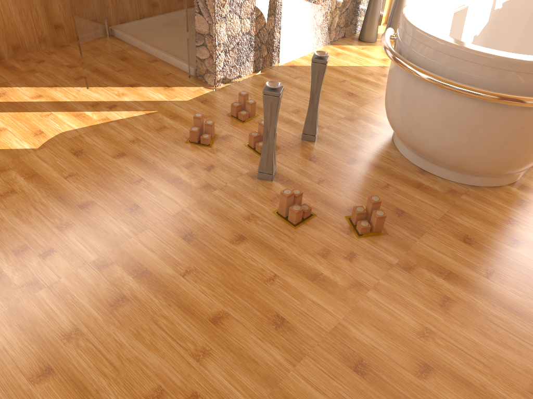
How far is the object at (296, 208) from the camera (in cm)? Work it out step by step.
Edges: (280, 191), (313, 215)
Actual size ≈ 17.7 cm
Size in pixels = sqrt((313 - 280)^2 + (215 - 191)^2) = 41 px
Focal length ≈ 460 px
Depth = focal length * actual size / size in pixels = 460 * 17.7 / 41 = 198.6 cm
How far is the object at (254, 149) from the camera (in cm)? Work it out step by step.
Edges: (244, 144), (280, 148)
Actual size ≈ 18.8 cm
Size in pixels = sqrt((280 - 244)^2 + (148 - 144)^2) = 36 px
Depth = focal length * actual size / size in pixels = 460 * 18.8 / 36 = 240.2 cm
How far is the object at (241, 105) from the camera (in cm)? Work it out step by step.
Edges: (247, 92), (234, 117)
Actual size ≈ 16.5 cm
Size in pixels = sqrt((247 - 234)^2 + (117 - 92)^2) = 28 px
Depth = focal length * actual size / size in pixels = 460 * 16.5 / 28 = 271.1 cm
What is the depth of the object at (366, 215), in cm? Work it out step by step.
Edges: (369, 196), (369, 236)
Actual size ≈ 17.0 cm
Size in pixels = 236 - 196 = 40 px
Depth = focal length * actual size / size in pixels = 460 * 17.0 / 40 = 195.5 cm
